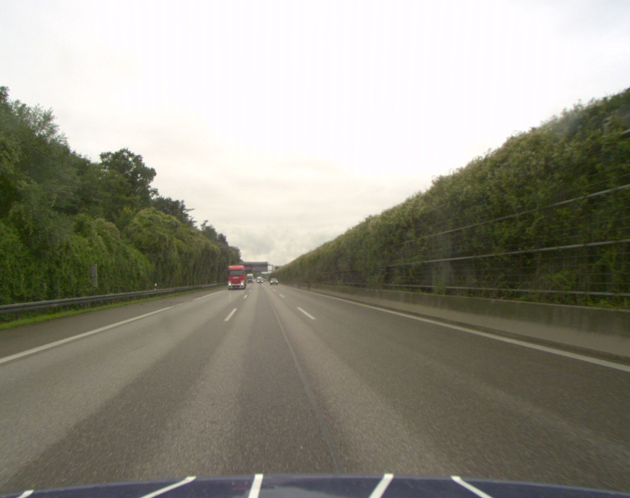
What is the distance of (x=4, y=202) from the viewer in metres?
18.7

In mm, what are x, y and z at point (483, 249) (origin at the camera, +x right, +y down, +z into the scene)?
(4892, 89, 12508)

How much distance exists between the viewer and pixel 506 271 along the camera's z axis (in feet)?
38.0

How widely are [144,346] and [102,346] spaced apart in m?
1.13

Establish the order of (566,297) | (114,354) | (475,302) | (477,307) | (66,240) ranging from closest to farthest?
1. (114,354)
2. (566,297)
3. (477,307)
4. (475,302)
5. (66,240)

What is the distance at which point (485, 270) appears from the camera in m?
12.6

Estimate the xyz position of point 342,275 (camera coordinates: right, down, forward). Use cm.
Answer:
(196, 237, 3289)

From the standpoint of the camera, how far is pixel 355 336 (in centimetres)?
1079

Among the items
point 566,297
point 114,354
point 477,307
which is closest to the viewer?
point 114,354

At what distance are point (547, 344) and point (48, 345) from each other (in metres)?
12.0

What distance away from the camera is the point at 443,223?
50.7 feet

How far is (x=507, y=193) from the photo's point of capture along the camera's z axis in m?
10.9

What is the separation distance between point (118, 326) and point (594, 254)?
13.9m

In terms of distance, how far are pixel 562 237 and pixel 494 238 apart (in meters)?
2.46

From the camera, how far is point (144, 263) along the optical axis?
33960 mm

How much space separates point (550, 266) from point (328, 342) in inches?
223

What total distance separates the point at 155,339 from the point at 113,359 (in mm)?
2720

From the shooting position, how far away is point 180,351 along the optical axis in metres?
8.47

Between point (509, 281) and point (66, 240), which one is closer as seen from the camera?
point (509, 281)

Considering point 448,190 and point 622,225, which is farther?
point 448,190

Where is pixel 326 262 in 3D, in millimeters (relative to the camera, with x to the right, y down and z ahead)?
(670, 1373, 36489)

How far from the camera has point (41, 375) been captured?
618cm

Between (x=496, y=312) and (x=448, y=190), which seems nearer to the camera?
(x=496, y=312)
